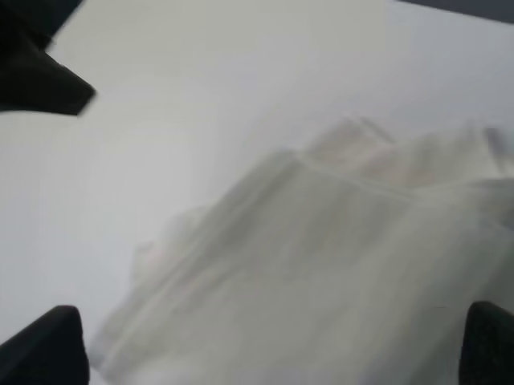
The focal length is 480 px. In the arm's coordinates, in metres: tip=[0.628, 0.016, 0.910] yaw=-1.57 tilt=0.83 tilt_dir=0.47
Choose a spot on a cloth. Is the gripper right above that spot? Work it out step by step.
Cloth: at (331, 272)
Where the gripper would land: (414, 343)
Gap right in the picture ≈ -0.047 m
Gap up in the picture ≈ 0.046 m
Picture right, in the arm's axes = (cos(yaw), sin(yaw)) = (cos(-1.57), sin(-1.57)) = (0.001, -1.000)
Picture up, in the arm's axes = (-sin(yaw), cos(yaw)) = (1.000, 0.001)
Move = gap right × picture right + gap up × picture up = -0.047 × (0.001, -1.000) + 0.046 × (1.000, 0.001) = (0.046, 0.047) m
Target = tip + move = (0.628, 0.016) + (0.046, 0.047) = (0.674, 0.063) m
Length of the move = √(0.046² + 0.047²) = 0.066 m
Lined up (within 0.02 m)? 0.066 ≥ 0.02, so no
